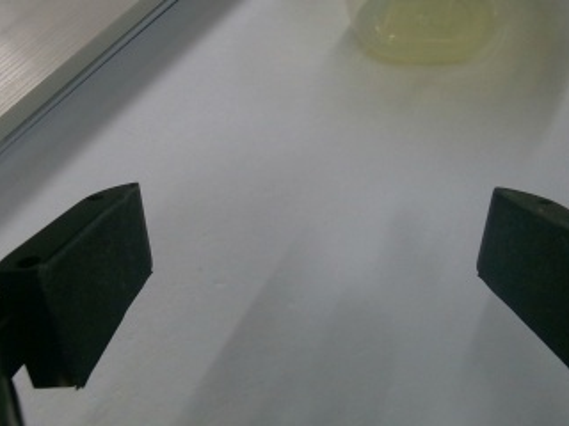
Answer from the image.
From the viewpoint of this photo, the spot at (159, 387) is 0.128 m away.
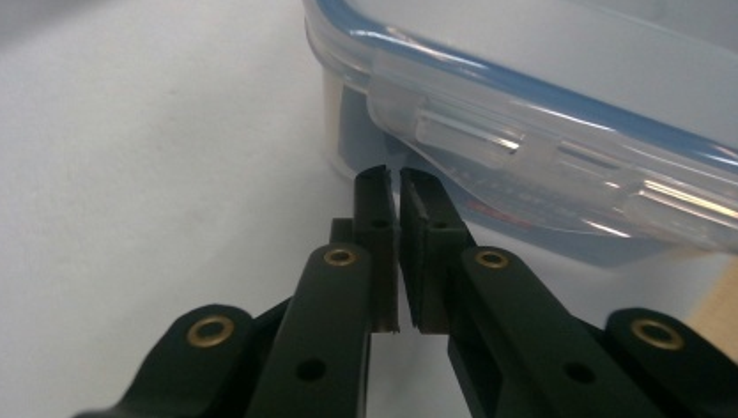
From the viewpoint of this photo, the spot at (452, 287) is 0.079 m away.
